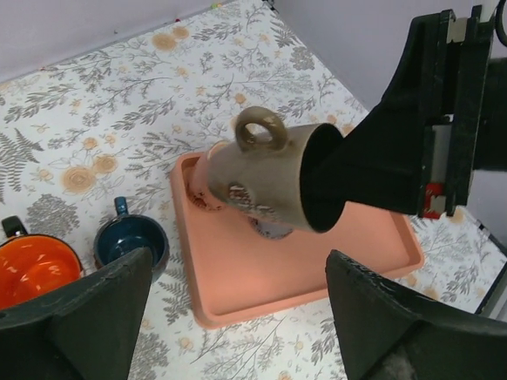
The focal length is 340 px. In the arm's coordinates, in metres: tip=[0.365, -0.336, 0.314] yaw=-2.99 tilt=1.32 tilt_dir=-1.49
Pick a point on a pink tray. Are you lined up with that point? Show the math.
Pink tray: at (244, 274)
Where the gripper would land if lowered straight down: (172, 329)
Offset right in the image ≈ 0.085 m
Offset up in the image ≈ 0.069 m
Image right, in the arm's axes = (cos(yaw), sin(yaw)) = (cos(-2.99), sin(-2.99)) = (-0.989, -0.151)
Image up, in the arm's axes = (-sin(yaw), cos(yaw)) = (0.151, -0.989)
Move = offset right · image right + offset up · image up = 0.085 · (-0.989, -0.151) + 0.069 · (0.151, -0.989) = (-0.074, -0.081) m
New position = tip + move = (0.365, -0.336) + (-0.074, -0.081) = (0.291, -0.417) m
Length of the move = √((-0.074)² + (-0.081)²) = 0.110 m
Lined up (within 0.02 m)? 0.110 ≥ 0.02, so no
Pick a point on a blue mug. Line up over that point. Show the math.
Blue mug: at (128, 233)
Where the gripper would land if lowered straight down: (172, 329)
Offset right in the image ≈ -0.066 m
Offset up in the image ≈ 0.107 m
Image right, in the arm's axes = (cos(yaw), sin(yaw)) = (cos(-2.99), sin(-2.99)) = (-0.989, -0.151)
Image up, in the arm's axes = (-sin(yaw), cos(yaw)) = (0.151, -0.989)
Move = offset right · image right + offset up · image up = -0.066 · (-0.989, -0.151) + 0.107 · (0.151, -0.989) = (0.081, -0.096) m
New position = tip + move = (0.365, -0.336) + (0.081, -0.096) = (0.446, -0.432) m
Length of the move = √(0.081² + (-0.096)²) = 0.126 m
Lined up to begin with (within 0.02 m)? 0.126 ≥ 0.02, so no
